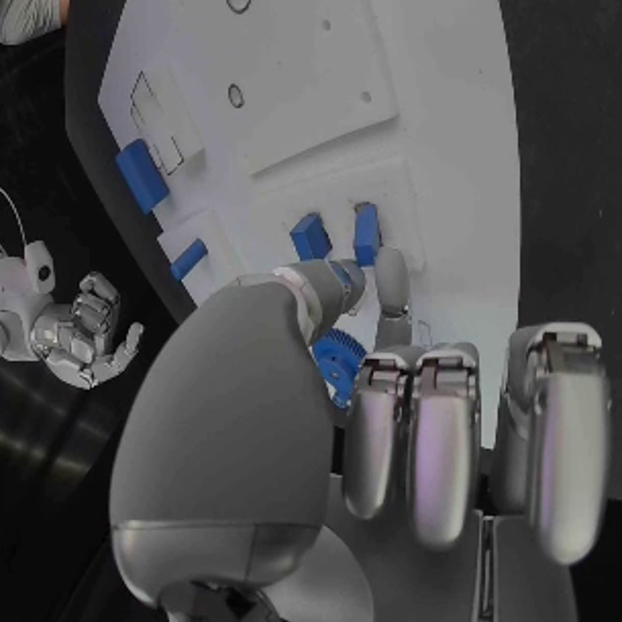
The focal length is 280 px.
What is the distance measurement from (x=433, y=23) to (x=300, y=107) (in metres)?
0.070

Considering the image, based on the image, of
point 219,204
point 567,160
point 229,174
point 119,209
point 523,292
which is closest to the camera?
point 567,160

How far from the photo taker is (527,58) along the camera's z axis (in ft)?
0.223

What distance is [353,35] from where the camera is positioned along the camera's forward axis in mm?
92

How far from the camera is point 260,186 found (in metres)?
0.187

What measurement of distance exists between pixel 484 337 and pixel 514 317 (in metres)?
0.024

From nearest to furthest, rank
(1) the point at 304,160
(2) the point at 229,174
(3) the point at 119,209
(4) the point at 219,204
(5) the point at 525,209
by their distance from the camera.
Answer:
(5) the point at 525,209
(1) the point at 304,160
(2) the point at 229,174
(4) the point at 219,204
(3) the point at 119,209

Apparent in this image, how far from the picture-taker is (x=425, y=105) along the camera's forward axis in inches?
3.89

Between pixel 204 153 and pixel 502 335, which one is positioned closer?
pixel 502 335

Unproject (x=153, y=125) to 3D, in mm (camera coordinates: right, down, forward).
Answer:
(-133, -124, 193)

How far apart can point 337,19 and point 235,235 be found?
17.4 centimetres

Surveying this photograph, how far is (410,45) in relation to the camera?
0.088 metres

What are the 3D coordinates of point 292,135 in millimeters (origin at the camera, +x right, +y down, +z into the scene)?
(-11, -76, 138)

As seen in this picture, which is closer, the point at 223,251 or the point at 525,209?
the point at 525,209

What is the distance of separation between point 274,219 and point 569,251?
0.580 ft

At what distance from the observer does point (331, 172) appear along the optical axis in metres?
0.145

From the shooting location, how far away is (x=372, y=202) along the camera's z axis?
0.135 metres

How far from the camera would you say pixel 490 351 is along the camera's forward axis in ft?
0.488

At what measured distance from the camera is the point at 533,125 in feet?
0.263

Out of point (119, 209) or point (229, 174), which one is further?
point (119, 209)

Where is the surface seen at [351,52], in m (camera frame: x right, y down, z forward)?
(0.015, -0.088, 0.097)

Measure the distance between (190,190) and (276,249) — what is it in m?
0.111

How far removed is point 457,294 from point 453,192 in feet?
0.165
